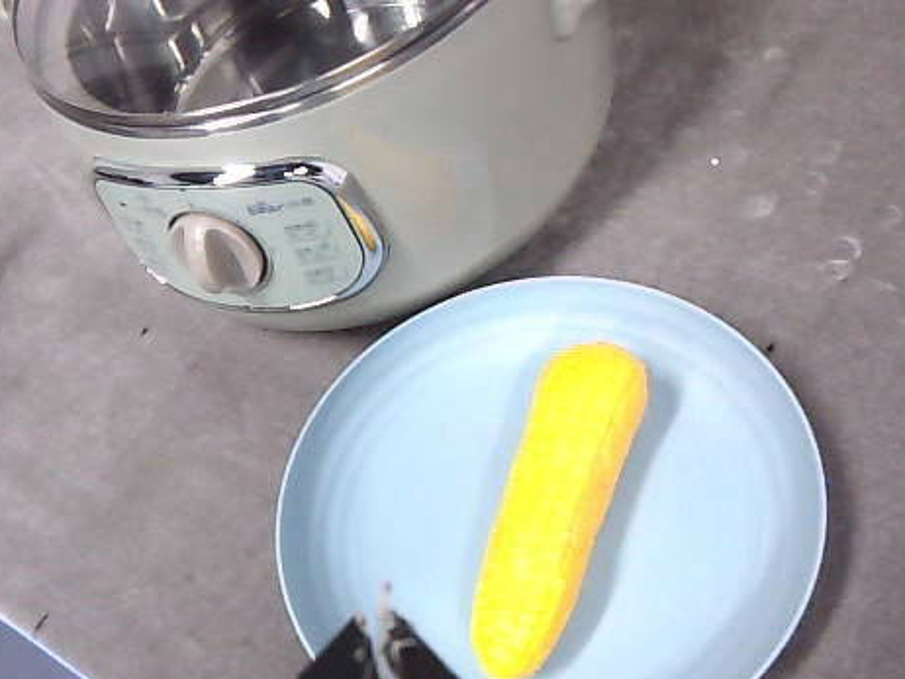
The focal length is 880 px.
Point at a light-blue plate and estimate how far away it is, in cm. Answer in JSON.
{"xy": [735, 492], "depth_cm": 32.6}
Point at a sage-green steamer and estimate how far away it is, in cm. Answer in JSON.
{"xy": [326, 137], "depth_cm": 31.0}
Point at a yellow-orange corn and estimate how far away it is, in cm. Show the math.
Pixel: (559, 501)
Opposite edges: (503, 497), (602, 527)
Apparent span = √((602 - 503)² + (527 - 497)²) = 103 px
Actual span ≈ 3.8 cm
Distance from the camera = focal length · actual span / apparent span = 880 · 3.8 / 103 = 32.5 cm
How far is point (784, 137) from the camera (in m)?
0.400
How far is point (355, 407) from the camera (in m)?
0.379
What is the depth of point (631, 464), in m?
0.344
